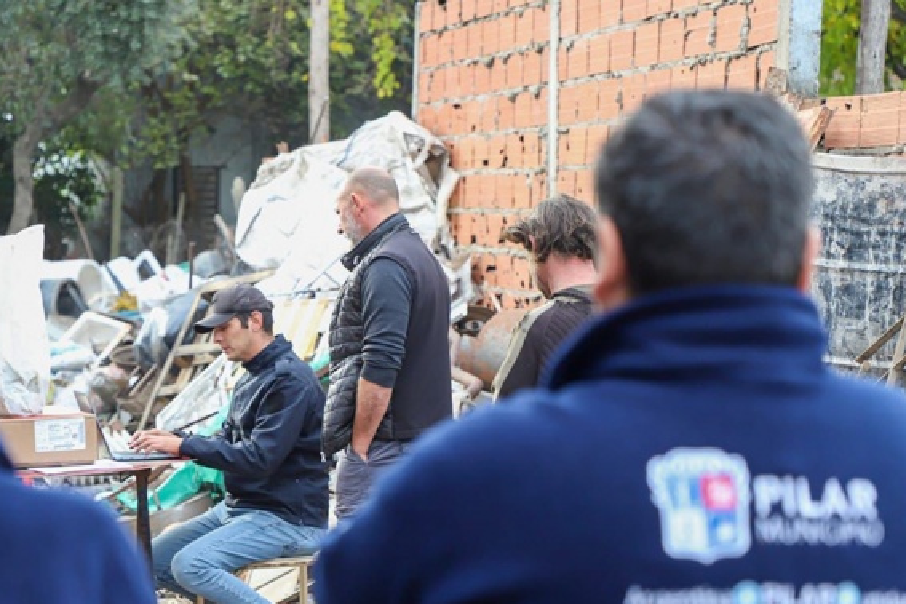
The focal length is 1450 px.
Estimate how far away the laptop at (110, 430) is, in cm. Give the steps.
Edges: (76, 394), (150, 460)
Physical span ≈ 39.8 cm
Span in pixels = √((150 - 76)² + (460 - 394)²) = 99 px
Distance = focal length × physical span / span in pixels = 1450 × 39.8 / 99 = 582.9 cm
